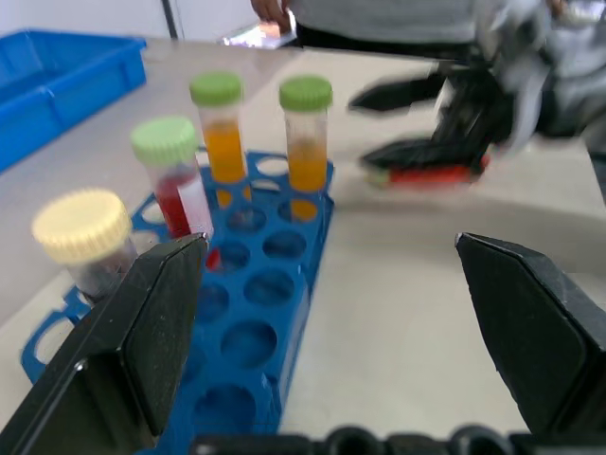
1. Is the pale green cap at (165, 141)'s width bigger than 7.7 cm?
No.
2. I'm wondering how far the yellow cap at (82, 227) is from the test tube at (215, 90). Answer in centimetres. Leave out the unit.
13.7
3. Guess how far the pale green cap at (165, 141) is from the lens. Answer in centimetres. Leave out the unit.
19.1
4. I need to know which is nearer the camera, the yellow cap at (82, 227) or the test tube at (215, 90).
yellow cap
